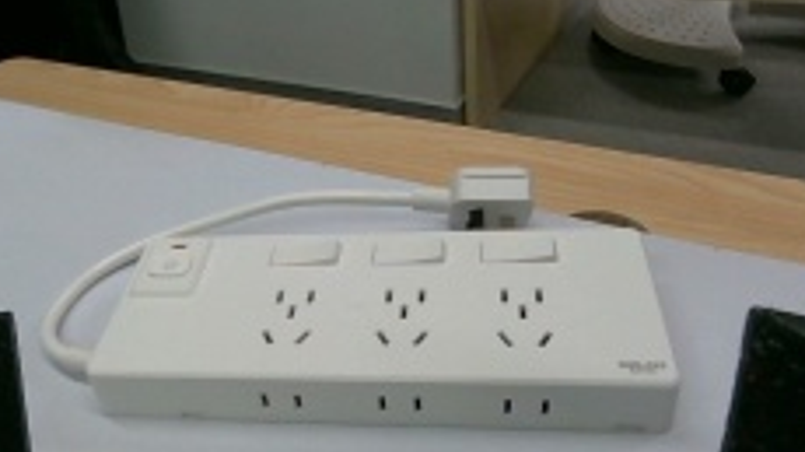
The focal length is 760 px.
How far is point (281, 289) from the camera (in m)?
0.312
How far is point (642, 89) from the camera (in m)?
1.714
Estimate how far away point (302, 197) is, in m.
0.360
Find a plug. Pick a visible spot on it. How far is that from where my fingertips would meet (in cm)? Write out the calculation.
Where the fingertips would meet: at (366, 331), depth ≈ 11.2 cm
Plug: at (491, 190), depth ≈ 33.0 cm
Forward = object depth - fingertip depth = 33.0 - 11.2 = 21.8 cm
Right of the fingertips ≈ 7.1 cm
Down from the fingertips ≈ -4.8 cm
Distance = sqrt(forward^2 + right^2 + down^2) = sqrt(21.8^2 + 7.1^2 + (-4.8)^2) = 23.4 cm
